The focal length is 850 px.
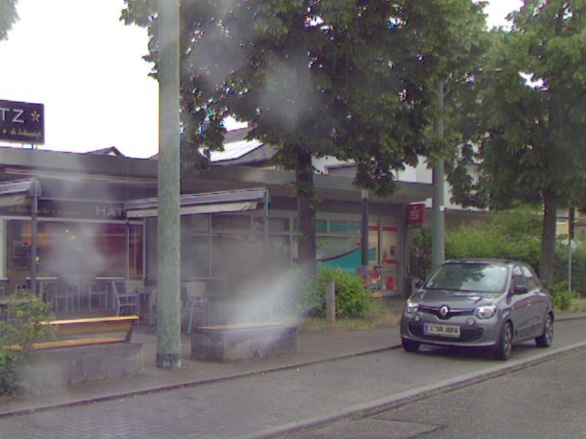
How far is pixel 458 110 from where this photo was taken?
2830 centimetres

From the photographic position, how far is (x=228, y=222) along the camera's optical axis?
26.2m

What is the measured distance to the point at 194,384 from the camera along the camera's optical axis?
32.7 ft

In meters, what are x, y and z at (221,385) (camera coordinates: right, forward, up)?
(-0.85, 10.00, -1.88)

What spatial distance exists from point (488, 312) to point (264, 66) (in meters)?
6.95

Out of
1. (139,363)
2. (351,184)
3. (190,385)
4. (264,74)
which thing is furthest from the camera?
(351,184)

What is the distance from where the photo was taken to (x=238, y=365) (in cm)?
1146

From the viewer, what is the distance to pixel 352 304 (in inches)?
796

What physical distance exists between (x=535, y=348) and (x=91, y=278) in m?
12.0

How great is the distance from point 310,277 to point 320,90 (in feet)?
15.4

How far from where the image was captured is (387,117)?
20.8 metres

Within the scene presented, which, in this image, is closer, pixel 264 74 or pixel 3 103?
pixel 264 74

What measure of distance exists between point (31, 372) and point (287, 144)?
11.9m

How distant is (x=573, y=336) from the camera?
1742 centimetres

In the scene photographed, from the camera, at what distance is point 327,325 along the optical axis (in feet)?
56.7

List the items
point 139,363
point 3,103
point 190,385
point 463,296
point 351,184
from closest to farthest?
point 190,385, point 139,363, point 463,296, point 3,103, point 351,184

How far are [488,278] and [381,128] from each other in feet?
20.1

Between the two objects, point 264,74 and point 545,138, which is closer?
point 264,74

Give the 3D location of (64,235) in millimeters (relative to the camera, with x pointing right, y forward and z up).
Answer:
(-7549, 27390, -507)

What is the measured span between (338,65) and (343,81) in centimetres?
53

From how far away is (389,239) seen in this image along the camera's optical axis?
1235 inches

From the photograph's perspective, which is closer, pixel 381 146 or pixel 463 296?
pixel 463 296

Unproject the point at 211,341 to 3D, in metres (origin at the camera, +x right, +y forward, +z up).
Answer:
(-1.17, 12.25, -1.69)
